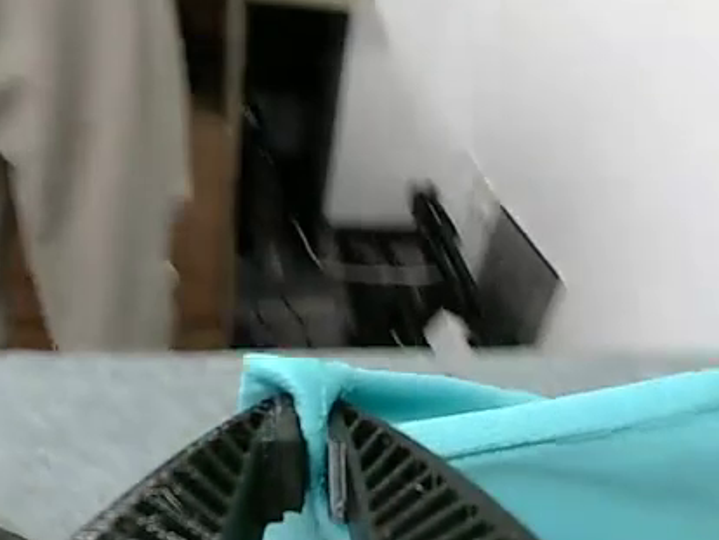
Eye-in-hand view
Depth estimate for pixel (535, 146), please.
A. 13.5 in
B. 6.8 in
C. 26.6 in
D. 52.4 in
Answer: D
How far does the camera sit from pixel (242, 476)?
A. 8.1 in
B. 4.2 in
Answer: B
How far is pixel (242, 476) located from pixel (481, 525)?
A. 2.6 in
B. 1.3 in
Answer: B
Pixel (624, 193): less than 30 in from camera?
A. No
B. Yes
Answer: A
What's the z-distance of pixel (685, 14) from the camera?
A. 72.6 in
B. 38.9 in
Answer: B
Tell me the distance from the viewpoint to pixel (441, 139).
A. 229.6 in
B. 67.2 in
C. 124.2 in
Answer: B
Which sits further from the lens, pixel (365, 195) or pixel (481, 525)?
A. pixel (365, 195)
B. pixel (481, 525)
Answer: A
